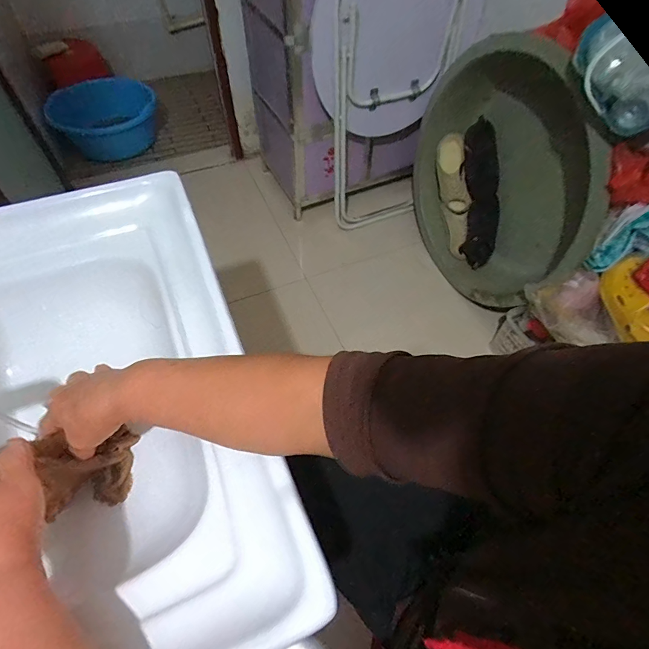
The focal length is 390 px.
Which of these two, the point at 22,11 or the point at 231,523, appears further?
the point at 22,11

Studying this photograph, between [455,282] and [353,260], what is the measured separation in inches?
17.82

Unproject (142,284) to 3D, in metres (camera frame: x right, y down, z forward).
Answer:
(-0.269, -0.058, 0.576)

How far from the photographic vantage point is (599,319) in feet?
3.12

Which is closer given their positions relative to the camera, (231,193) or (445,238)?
(445,238)

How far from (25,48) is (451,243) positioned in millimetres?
2360

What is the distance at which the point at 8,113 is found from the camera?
1.33m

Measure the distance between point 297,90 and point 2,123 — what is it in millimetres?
1021

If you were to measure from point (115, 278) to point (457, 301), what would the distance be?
3.882 ft

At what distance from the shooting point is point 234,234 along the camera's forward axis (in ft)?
5.56

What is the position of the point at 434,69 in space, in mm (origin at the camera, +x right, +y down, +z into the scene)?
(379, -880, 1346)

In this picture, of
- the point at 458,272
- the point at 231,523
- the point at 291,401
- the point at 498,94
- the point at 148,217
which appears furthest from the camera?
the point at 458,272

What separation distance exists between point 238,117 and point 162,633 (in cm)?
185.6

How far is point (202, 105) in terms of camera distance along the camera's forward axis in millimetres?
1880

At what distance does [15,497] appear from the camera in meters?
0.33

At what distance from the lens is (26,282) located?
0.55 metres

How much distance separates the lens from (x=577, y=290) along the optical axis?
968 millimetres

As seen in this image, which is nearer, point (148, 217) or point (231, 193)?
point (148, 217)

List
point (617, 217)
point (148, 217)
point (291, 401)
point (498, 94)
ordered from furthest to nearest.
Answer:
point (498, 94) → point (617, 217) → point (148, 217) → point (291, 401)

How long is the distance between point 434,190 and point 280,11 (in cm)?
76.4

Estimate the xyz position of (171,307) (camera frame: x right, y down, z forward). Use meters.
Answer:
(-0.203, -0.022, 0.517)

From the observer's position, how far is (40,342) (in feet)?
1.84

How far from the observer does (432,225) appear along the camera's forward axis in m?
1.49
